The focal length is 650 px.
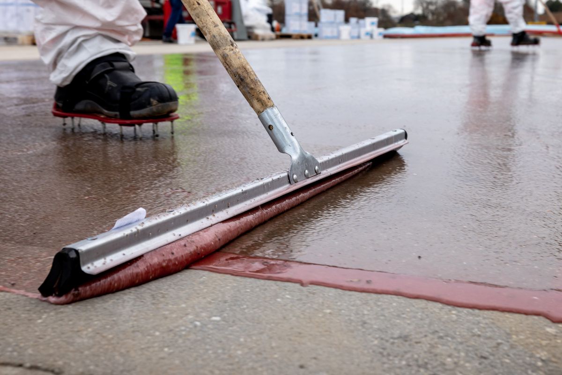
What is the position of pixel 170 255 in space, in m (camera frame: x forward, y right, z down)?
(1.38, -0.23, 0.14)

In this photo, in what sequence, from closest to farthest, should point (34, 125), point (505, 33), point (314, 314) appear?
point (314, 314), point (34, 125), point (505, 33)

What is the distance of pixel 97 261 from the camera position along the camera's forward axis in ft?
4.04

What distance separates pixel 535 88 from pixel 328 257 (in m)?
4.02

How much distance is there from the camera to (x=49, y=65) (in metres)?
2.96

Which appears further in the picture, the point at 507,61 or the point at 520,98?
the point at 507,61

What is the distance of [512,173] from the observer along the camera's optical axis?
230 cm

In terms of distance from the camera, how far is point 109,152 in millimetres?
2586

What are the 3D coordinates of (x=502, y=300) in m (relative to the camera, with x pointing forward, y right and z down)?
(1.28, 0.43, 0.22)

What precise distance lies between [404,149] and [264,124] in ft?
3.26

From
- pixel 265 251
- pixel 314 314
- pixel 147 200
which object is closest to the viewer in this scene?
pixel 314 314

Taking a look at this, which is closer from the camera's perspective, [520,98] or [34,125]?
[34,125]

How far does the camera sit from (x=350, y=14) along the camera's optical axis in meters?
33.2

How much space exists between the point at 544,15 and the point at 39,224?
38.1 m

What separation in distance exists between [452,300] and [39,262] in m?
0.88

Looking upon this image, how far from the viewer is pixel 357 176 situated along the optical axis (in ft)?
7.42

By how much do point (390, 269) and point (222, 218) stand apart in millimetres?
417

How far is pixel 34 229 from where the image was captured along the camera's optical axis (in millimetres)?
1663

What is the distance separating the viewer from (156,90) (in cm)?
268

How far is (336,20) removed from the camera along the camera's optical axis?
70.6 ft

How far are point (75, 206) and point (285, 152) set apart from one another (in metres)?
0.62

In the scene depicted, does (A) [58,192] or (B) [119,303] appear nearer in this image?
(B) [119,303]

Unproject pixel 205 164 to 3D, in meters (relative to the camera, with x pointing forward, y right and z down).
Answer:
(2.38, -0.27, -0.08)
